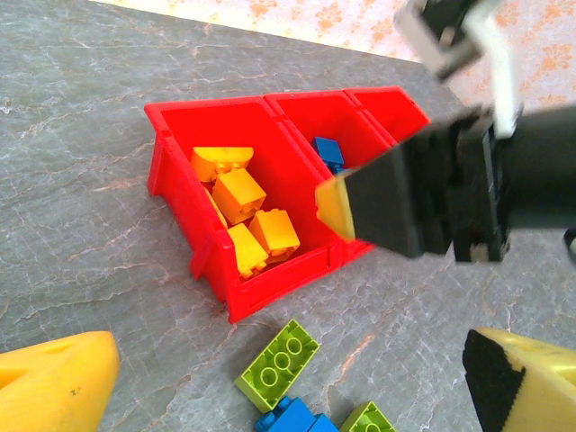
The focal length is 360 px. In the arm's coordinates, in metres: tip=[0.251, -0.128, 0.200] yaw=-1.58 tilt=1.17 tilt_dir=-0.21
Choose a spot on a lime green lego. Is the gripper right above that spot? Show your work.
Lime green lego: pixel (266, 380)
Spot straight below the gripper: below the image
Gap right in the image ~ 0.061 m
Gap up in the image ~ 0.039 m
Image right, in the arm's axes = (cos(yaw), sin(yaw)) = (cos(-1.58), sin(-1.58)) = (-0.009, -1.000)
Image up, in the arm's axes = (-sin(yaw), cos(yaw)) = (1.000, -0.009)
Move = gap right * image right + gap up * image up = 0.061 * (-0.009, -1.000) + 0.039 * (1.000, -0.009) = (0.038, -0.061) m
Target = tip + move = (0.251, -0.128) + (0.038, -0.061) = (0.289, -0.189) m
Distance to move = sqrt(0.038**2 + (-0.061)**2) = 0.072 m
Lined up (within 0.02 m)? 0.072 >= 0.02, so no
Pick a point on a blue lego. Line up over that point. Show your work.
Blue lego: pixel (327, 148)
Spot straight below the gripper: below the image
Gap right in the image ~ 0.118 m
Gap up in the image ~ 0.296 m
Image right, in the arm's axes = (cos(yaw), sin(yaw)) = (cos(-1.58), sin(-1.58)) = (-0.009, -1.000)
Image up, in the arm's axes = (-sin(yaw), cos(yaw)) = (1.000, -0.009)
Move = gap right * image right + gap up * image up = 0.118 * (-0.009, -1.000) + 0.296 * (1.000, -0.009) = (0.295, -0.121) m
Target = tip + move = (0.251, -0.128) + (0.295, -0.121) = (0.546, -0.249) m
Distance to move = sqrt(0.295**2 + (-0.121)**2) = 0.319 m
Lined up already (within 0.02 m)? 0.319 >= 0.02, so no
